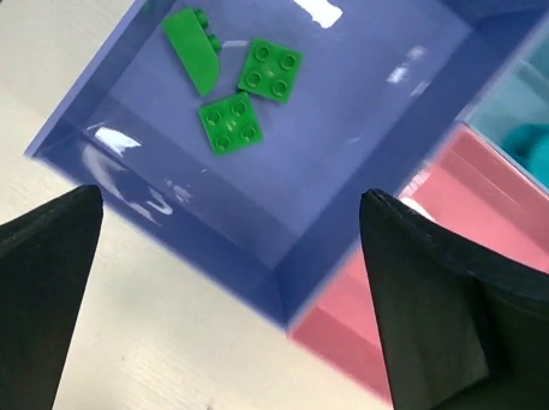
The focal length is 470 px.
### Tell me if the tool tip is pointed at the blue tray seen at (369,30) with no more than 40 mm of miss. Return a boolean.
False

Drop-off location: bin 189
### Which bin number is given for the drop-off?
The drop-off is bin 189.

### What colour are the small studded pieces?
Green

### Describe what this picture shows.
Seen from above between two dark gripper fingers, a blue tray holding three green toy bricks sits on a pale surface beside a pinkish-red container and part of a teal one.

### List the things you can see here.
Three green toy bricks, a blue tray, a pinkish-red container, part of a teal container, a pale surface and two dark gripper fingers.

